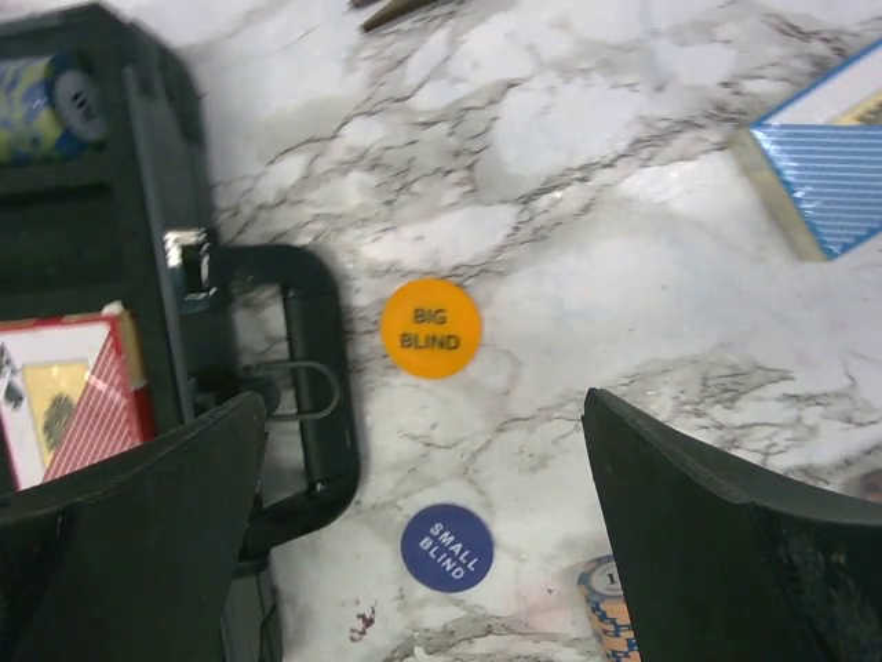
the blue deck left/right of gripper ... Right
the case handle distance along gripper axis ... 6.4 centimetres
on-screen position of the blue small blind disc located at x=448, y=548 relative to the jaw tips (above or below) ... Below
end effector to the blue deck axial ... 10.8 centimetres
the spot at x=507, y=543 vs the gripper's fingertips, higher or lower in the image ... Lower
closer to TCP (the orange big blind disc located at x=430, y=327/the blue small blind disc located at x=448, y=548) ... The orange big blind disc
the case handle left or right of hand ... Left
